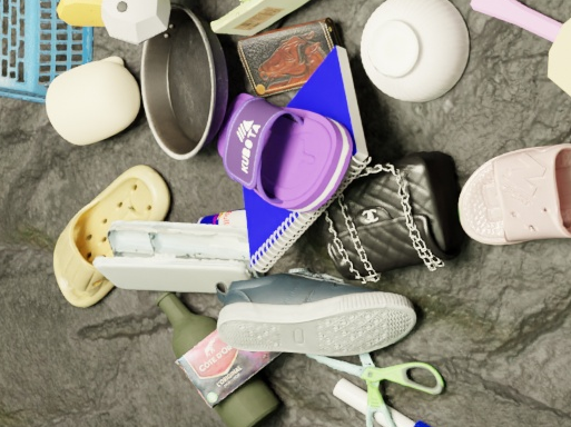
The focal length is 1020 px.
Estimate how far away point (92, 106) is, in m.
1.276
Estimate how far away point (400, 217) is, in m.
1.040
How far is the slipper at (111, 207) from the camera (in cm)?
138.0
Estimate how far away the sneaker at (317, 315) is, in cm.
117.9
